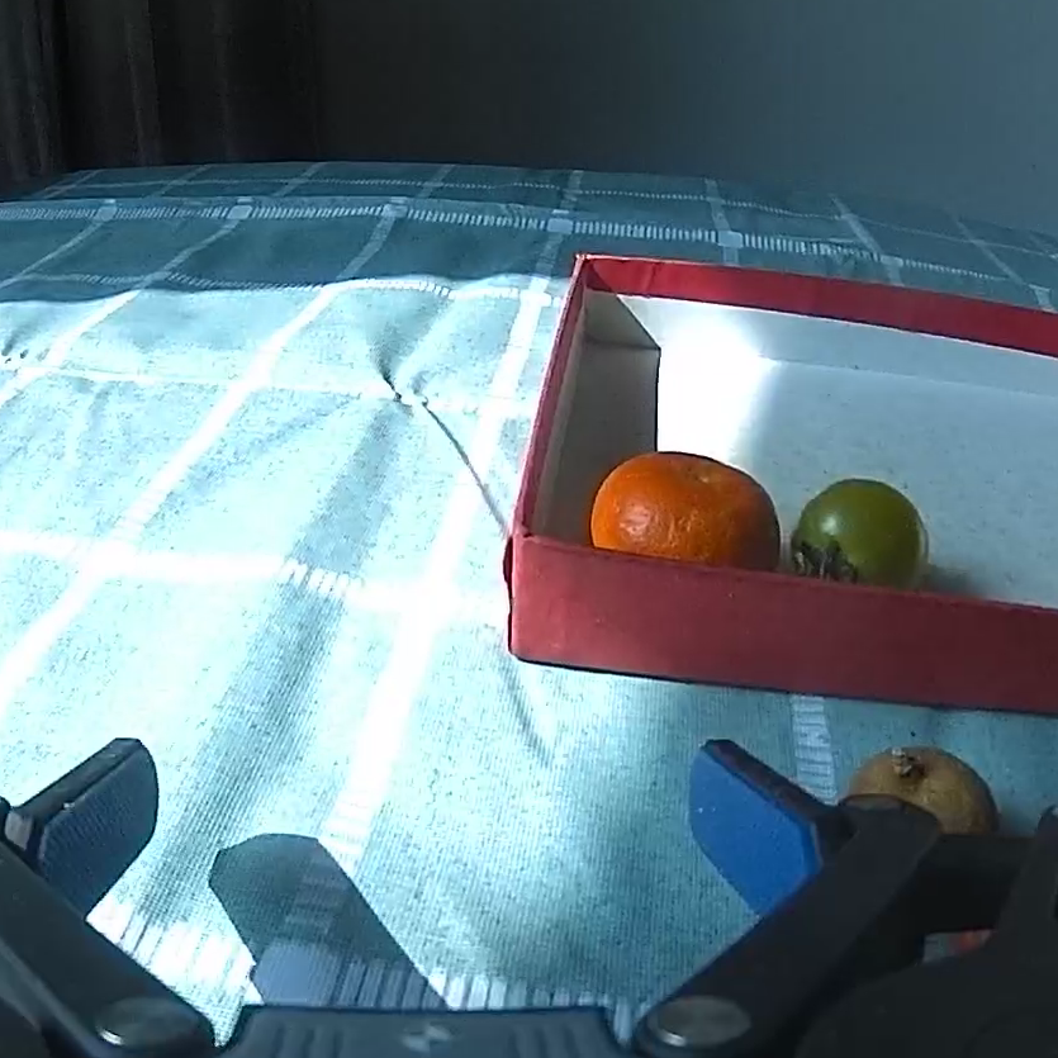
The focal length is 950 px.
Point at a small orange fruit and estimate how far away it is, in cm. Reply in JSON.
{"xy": [672, 504], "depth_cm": 20.3}
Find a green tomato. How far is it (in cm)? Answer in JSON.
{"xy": [854, 534], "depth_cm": 19.9}
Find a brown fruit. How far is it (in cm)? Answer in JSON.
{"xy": [917, 773], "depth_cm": 14.8}
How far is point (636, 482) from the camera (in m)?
0.210
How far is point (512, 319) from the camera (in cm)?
37.3
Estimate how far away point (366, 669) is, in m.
0.208
